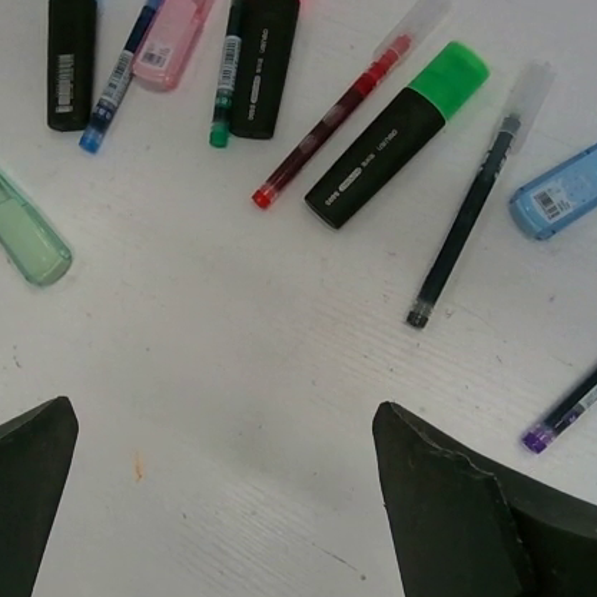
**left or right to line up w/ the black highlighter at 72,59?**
Left, judging by the image.

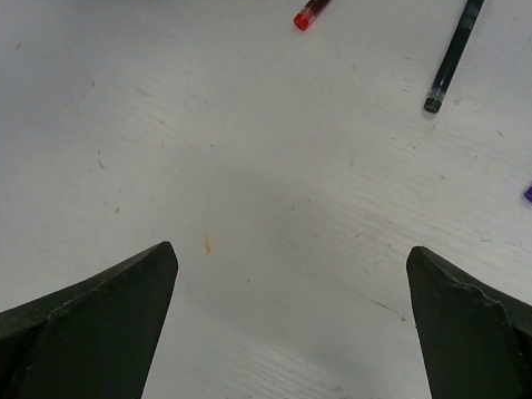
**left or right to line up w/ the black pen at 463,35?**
Right, judging by the image.

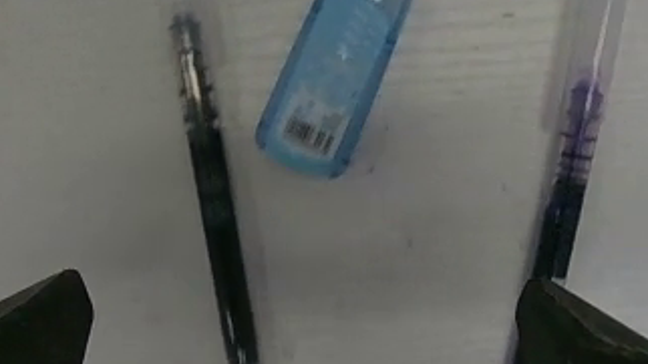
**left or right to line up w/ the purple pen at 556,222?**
Right, judging by the image.

